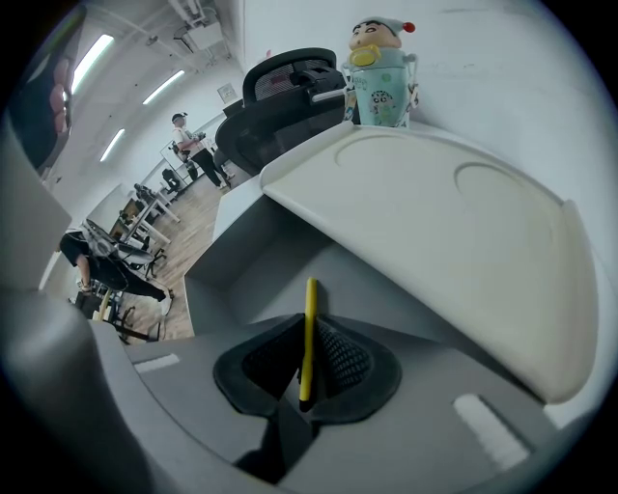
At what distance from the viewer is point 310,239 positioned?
6.02 inches

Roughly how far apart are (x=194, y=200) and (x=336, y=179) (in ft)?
14.33

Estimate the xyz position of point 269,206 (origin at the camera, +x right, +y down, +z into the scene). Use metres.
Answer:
(-0.040, -0.035, 0.140)

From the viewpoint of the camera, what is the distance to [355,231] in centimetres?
7.2

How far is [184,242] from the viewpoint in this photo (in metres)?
2.05

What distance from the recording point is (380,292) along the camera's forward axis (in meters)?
0.10

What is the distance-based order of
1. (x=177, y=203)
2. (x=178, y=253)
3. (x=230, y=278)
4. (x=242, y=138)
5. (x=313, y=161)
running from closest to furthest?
1. (x=313, y=161)
2. (x=230, y=278)
3. (x=242, y=138)
4. (x=178, y=253)
5. (x=177, y=203)

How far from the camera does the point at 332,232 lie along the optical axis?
7.7 centimetres

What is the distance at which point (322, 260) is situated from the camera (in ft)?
0.45

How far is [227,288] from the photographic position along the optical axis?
0.492 feet

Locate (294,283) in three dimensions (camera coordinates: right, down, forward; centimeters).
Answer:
(-1.4, 3.9, 13.3)

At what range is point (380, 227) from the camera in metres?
0.07

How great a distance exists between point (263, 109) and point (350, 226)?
33.0 centimetres

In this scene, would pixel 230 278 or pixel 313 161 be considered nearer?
pixel 313 161

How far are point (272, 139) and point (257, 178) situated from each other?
0.11 meters

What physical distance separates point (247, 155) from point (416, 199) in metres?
0.39

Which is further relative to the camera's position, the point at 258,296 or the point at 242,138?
the point at 242,138

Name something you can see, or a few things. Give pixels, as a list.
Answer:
- black office chair [290, 82]
- thin yellow stick [307, 332]
- cartoon-figure cup [380, 70]
